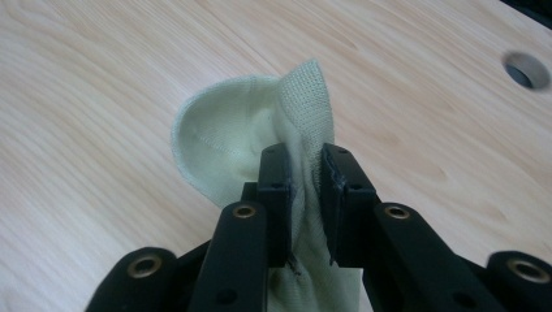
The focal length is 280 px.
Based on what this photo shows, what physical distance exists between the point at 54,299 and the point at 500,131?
0.334m

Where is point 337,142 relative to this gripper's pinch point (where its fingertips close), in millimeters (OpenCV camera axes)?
(37, -16, 97)

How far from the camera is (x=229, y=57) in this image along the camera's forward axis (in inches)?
8.95

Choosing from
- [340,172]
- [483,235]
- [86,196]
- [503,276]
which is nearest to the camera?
[503,276]

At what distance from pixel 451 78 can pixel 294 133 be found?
23.2cm

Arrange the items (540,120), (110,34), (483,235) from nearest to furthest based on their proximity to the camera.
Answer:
(483,235)
(110,34)
(540,120)

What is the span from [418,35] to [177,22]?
0.226 m

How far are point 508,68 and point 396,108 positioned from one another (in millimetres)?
146

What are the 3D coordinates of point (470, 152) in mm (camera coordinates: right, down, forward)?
(156, -2, 224)

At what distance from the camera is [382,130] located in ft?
0.723

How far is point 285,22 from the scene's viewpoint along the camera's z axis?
0.254 m

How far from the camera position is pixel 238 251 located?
0.191ft

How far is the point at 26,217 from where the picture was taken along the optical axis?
0.158m

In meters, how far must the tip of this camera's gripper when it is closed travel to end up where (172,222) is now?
0.096

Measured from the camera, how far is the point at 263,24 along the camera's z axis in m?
0.249

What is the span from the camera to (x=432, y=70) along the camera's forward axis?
0.847 feet

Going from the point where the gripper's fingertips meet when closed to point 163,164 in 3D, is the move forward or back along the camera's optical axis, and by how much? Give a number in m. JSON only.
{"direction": "forward", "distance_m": 0.070}

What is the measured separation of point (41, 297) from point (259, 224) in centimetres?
15.1

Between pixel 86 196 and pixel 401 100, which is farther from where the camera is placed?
pixel 401 100

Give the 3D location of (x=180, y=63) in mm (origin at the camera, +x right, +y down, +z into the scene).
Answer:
(-73, -72, 218)

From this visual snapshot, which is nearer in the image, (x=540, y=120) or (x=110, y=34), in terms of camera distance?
(x=110, y=34)

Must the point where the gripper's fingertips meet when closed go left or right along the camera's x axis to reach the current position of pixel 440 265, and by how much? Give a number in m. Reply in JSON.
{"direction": "right", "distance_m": 0.023}

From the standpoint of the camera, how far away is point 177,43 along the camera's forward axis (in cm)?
22.5

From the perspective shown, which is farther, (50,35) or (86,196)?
(50,35)

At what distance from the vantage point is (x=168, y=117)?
0.197 metres

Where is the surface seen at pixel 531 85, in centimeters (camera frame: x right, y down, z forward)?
(24.7, -6.8, 27.1)
